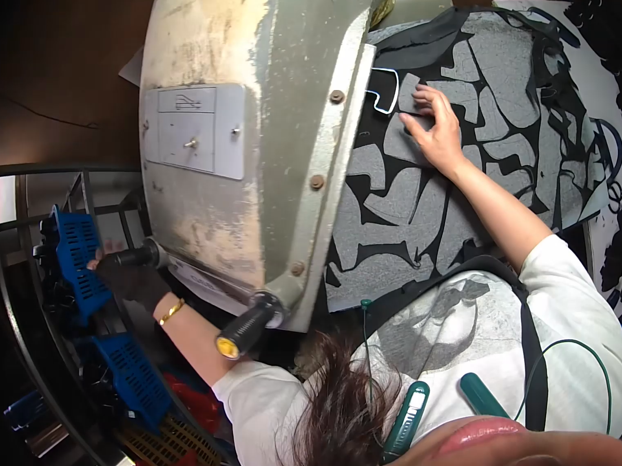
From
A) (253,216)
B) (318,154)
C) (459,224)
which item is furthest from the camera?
(459,224)

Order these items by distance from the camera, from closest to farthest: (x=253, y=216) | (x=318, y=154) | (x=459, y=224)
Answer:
(x=253, y=216), (x=318, y=154), (x=459, y=224)

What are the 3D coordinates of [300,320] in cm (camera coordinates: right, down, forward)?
(-2.1, 15.5, 43.0)

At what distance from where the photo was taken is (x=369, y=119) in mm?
394

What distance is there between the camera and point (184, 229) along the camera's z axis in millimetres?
339

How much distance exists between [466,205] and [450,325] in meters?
0.253

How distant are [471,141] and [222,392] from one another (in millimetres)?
582

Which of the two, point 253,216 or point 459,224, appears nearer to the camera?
point 253,216

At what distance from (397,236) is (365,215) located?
0.068 m

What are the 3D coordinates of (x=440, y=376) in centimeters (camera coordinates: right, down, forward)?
(11.0, 12.8, 17.2)

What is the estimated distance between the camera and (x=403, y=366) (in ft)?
0.689

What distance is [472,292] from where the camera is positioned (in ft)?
0.738

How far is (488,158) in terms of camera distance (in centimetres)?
34.6

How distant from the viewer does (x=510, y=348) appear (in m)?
0.150

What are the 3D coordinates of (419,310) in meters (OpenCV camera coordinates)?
(0.120, 0.088, 0.254)

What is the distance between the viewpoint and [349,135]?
35.9 centimetres

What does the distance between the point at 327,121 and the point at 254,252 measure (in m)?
0.208

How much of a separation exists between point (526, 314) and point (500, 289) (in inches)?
1.80

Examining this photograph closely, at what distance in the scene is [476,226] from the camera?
371 millimetres

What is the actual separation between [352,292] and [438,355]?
270 mm

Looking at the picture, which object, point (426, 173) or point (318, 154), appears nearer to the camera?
point (318, 154)

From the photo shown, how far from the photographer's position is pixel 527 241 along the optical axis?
0.248m
